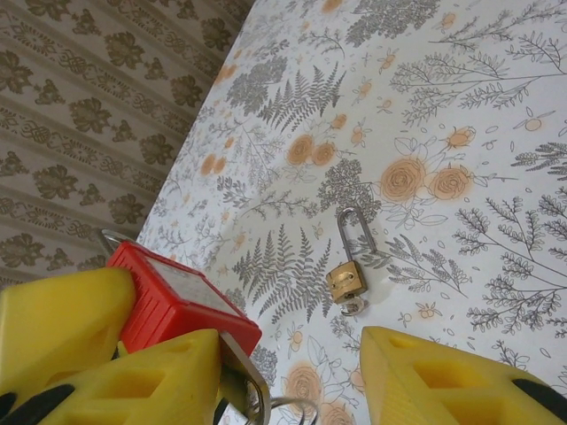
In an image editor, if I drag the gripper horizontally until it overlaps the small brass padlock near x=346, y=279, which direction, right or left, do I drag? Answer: right
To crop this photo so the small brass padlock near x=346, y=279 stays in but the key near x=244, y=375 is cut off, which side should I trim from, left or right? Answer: left
